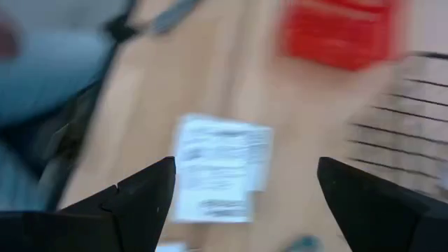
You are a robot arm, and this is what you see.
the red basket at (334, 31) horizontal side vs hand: right
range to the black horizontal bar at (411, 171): 0.295 meters
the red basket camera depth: 0.296 meters
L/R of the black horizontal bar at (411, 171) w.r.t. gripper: right
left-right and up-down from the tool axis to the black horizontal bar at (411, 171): right: 0.234 meters; down: 0.102 meters
